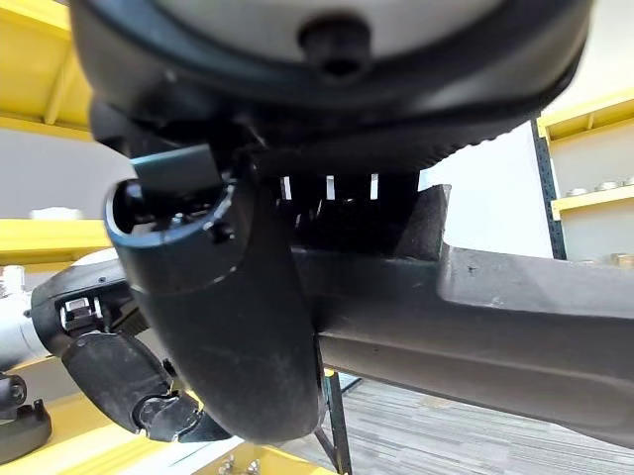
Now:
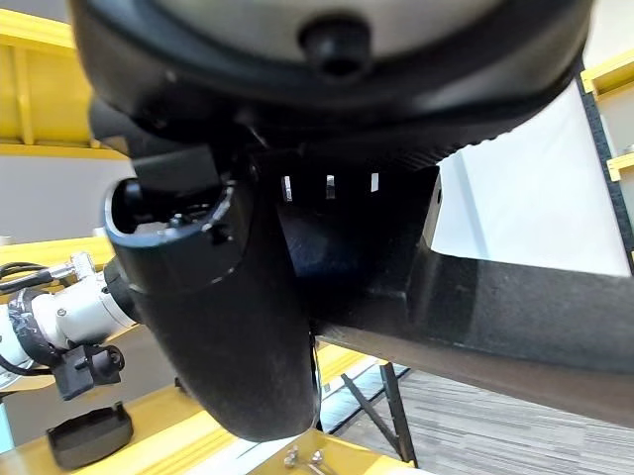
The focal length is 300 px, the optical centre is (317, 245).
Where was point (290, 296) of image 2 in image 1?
on the gripper
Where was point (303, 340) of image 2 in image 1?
on the gripper
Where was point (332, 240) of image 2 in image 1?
moved
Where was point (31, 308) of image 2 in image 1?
out of view
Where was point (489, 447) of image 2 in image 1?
[423, 461]
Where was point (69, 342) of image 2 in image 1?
out of view
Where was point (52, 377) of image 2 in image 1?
out of view
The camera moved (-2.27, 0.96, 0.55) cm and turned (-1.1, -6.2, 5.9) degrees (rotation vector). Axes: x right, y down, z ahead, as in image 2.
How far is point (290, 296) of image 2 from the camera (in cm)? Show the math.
Match in image 1: it moves with the camera, so can't triangulate
Depth: about 7.4 cm
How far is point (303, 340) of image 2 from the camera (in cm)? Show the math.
Match in image 1: it moves with the camera, so can't triangulate
Depth: about 8.0 cm
